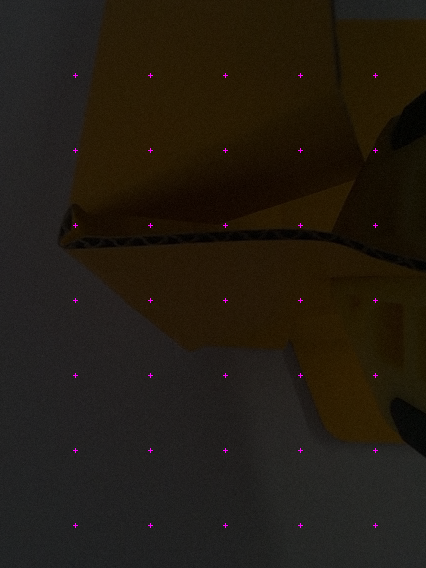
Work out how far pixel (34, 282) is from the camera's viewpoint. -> 17.1 centimetres
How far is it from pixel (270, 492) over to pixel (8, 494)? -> 9.9 centimetres
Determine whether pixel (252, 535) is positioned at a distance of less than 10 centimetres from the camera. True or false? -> False
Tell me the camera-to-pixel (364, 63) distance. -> 20.3 centimetres
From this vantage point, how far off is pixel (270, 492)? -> 14.8 centimetres
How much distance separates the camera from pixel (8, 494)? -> 14.7 centimetres
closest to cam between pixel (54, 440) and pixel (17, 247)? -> Pixel (54, 440)
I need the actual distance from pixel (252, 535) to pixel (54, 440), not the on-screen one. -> 8.3 centimetres
